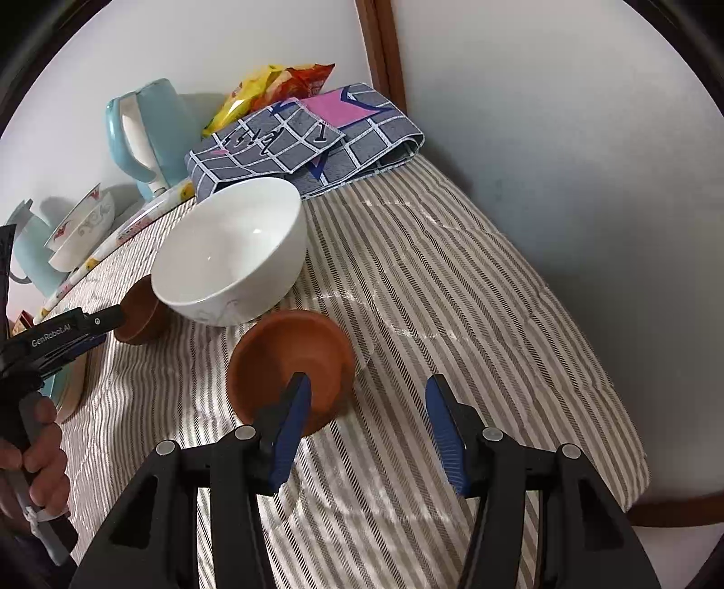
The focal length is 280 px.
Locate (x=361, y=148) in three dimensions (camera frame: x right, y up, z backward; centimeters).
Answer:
(-0.7, 17.1, -26.3)

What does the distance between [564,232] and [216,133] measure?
46.2 cm

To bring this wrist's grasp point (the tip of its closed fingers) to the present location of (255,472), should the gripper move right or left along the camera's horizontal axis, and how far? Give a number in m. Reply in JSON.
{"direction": "left", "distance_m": 0.032}

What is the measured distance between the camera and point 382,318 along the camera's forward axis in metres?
0.18

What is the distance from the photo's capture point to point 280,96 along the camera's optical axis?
27.6 centimetres

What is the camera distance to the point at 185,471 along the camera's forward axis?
57 mm

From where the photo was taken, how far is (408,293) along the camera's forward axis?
187mm

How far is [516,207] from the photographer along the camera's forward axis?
329mm

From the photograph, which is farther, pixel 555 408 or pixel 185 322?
pixel 185 322

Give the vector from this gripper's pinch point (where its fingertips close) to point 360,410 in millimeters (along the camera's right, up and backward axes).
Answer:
(-5, -21, -21)

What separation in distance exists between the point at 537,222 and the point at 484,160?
0.13 metres

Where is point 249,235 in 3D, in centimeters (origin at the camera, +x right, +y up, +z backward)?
(-9.8, 6.0, -20.9)

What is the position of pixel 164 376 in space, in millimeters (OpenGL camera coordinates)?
(-166, -55, -178)

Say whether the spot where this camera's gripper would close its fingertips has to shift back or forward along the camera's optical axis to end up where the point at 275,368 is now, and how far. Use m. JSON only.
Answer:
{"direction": "forward", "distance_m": 0.023}

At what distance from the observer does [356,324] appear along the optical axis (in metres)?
0.18

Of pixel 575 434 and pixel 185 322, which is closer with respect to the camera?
pixel 575 434

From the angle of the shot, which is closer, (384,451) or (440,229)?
(384,451)

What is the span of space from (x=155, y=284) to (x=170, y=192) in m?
0.26

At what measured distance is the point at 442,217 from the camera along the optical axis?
225mm

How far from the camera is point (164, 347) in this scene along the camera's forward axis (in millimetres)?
192

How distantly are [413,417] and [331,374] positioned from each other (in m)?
0.05

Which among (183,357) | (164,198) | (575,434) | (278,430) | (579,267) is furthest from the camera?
(164,198)

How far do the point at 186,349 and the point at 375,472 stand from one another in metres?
0.17

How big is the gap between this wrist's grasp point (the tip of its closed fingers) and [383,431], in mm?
34

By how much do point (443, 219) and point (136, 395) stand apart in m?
0.31

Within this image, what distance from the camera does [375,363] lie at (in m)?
0.16

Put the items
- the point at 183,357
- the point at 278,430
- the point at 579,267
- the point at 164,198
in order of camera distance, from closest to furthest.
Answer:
the point at 278,430
the point at 183,357
the point at 579,267
the point at 164,198
